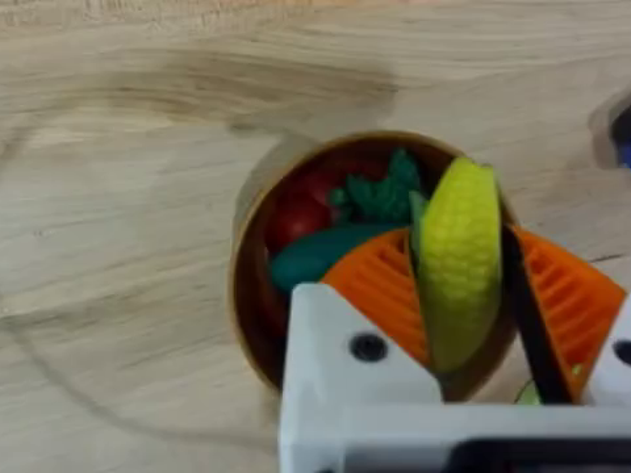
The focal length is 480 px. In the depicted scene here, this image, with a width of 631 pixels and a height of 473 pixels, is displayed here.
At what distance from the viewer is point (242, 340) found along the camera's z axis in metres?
0.207

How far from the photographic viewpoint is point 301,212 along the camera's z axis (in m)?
0.220

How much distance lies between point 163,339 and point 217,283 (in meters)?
0.048

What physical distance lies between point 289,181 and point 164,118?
0.376 ft

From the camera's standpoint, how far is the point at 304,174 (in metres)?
0.218

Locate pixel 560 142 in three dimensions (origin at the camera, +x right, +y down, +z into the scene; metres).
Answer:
(0.170, -0.065, 0.327)

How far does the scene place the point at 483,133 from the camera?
31.8 centimetres

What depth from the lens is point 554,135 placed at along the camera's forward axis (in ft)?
1.070

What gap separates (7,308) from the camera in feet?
0.928

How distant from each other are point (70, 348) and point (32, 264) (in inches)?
2.13

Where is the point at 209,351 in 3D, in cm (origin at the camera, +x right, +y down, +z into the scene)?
(-6.6, 7.2, 30.3)

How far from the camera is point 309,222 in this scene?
220 mm

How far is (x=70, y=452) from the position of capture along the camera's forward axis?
0.968 ft

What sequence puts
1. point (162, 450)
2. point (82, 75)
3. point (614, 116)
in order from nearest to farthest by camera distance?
1. point (82, 75)
2. point (162, 450)
3. point (614, 116)

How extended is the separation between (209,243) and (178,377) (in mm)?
86

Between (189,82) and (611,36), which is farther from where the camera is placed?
(611,36)

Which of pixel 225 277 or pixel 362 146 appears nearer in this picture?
pixel 362 146
